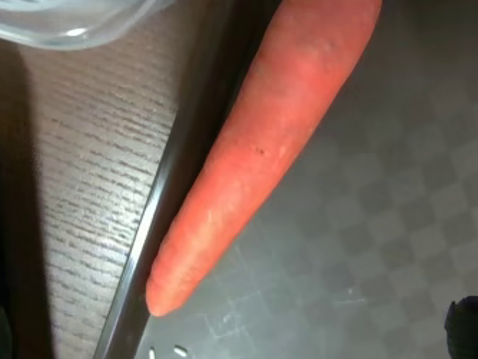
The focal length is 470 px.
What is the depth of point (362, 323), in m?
0.19
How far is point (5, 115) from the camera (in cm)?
17.9
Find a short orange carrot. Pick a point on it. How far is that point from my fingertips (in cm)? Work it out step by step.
Where the fingertips would meet: at (225, 324), depth ≈ 9.5 cm
Short orange carrot: at (322, 23), depth ≈ 13.5 cm
Forward = object depth - fingertip depth = 13.5 - 9.5 = 4.0 cm
Right of the fingertips ≈ 2.8 cm
Down from the fingertips ≈ -7.3 cm
Distance = √(forward² + right² + down²) = √(4.0² + 2.8² + (-7.3)²) = 8.8 cm
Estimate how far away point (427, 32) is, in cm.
16.2
